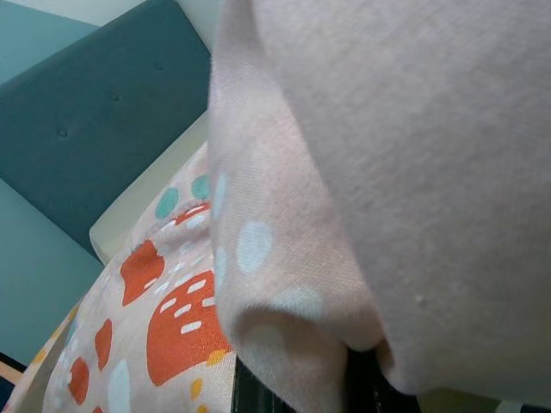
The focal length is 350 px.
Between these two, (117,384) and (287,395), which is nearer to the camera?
(287,395)

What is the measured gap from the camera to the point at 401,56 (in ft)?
0.18

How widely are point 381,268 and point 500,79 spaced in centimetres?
3.4

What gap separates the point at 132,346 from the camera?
127mm

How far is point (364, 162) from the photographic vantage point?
57 millimetres

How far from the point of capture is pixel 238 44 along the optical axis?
6.7cm

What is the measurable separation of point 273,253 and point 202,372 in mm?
52

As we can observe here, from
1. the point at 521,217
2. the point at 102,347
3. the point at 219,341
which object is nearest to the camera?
the point at 521,217

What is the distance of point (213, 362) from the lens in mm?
91

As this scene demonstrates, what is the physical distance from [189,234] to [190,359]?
0.188ft

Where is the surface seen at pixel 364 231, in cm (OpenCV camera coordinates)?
(1.5, 0.5, 5.8)

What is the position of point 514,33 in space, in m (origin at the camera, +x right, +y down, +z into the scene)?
(0.034, -0.024, 0.050)

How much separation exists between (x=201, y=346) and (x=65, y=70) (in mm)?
1083

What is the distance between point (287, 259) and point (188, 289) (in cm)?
6.9

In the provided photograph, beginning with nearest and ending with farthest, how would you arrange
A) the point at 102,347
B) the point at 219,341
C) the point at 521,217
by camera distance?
the point at 521,217 → the point at 219,341 → the point at 102,347

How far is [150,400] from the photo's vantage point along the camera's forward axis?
0.10m

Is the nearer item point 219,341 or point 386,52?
point 386,52

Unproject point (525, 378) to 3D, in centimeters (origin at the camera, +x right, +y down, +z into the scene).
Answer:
(4.5, 3.1, 6.2)

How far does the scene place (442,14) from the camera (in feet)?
0.17

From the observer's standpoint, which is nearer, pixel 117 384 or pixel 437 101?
pixel 437 101

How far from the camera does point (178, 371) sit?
0.325 feet

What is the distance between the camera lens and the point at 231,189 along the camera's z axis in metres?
0.07

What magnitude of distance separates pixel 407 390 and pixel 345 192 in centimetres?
3.8
